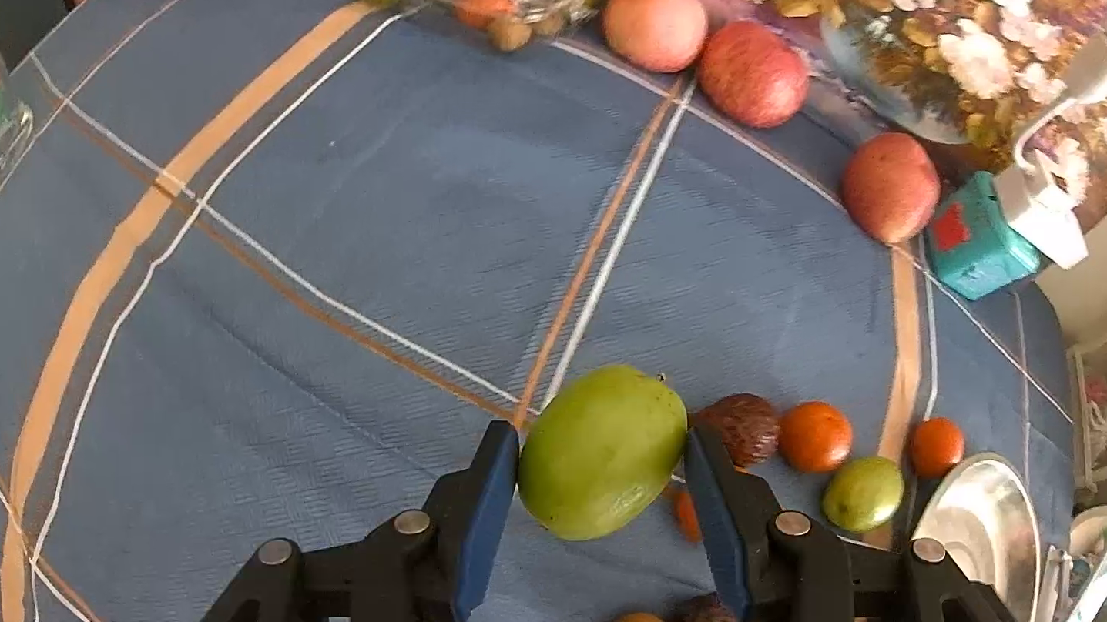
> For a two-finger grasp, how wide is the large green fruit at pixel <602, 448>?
35 millimeters
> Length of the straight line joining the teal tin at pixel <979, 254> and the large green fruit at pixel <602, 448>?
359 millimeters
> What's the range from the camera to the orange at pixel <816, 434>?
199 millimeters
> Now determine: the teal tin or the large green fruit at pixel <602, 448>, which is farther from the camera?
the teal tin
